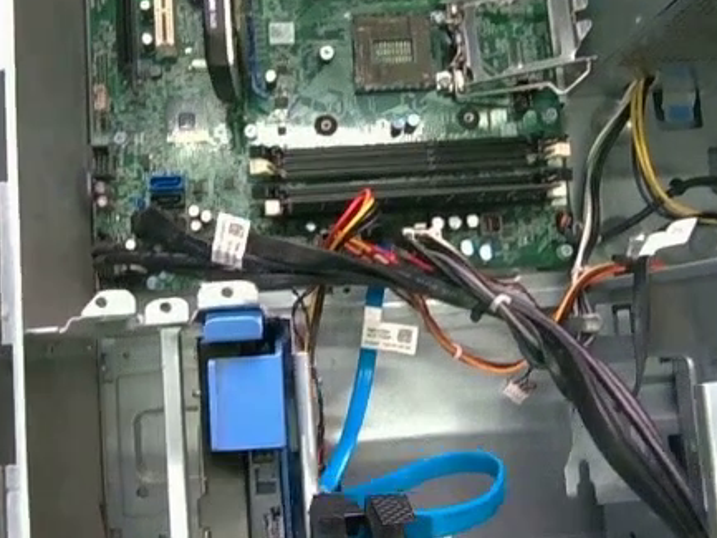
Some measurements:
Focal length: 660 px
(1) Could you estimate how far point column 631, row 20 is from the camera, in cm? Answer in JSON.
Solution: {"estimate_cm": 29.8}
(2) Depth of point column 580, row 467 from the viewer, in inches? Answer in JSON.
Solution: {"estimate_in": 11.6}
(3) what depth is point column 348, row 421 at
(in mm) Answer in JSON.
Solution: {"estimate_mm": 283}
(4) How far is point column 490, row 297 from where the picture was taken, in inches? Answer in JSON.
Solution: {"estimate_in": 10.7}
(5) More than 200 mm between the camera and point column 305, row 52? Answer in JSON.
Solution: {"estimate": true}
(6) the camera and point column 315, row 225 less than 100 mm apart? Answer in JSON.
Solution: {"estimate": false}
